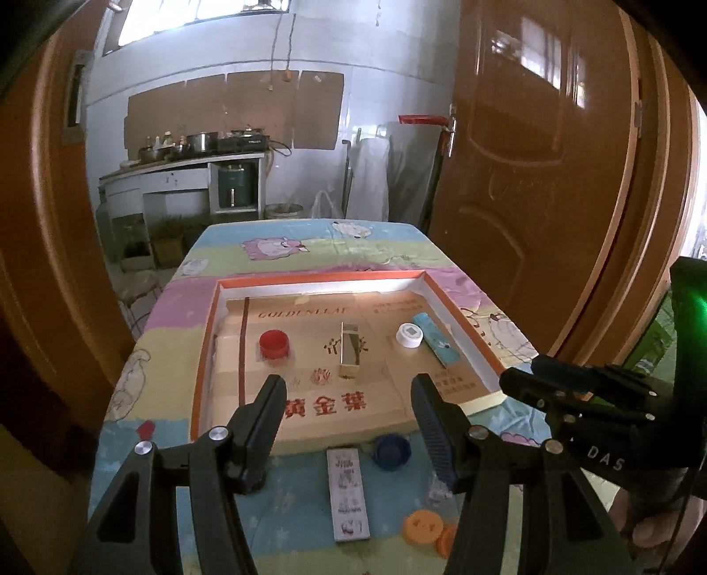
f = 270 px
### How long would a straight line from the spot at [403, 339] to the spot at [155, 291] be? I need it in cm.
146.3

### depth check: the spot at [389, 180] beyond the spot at [205, 258]? (Y/N)
Y

### Which of these two is further from the camera: the spot at [296, 367], the spot at [155, 291]?
spot at [155, 291]

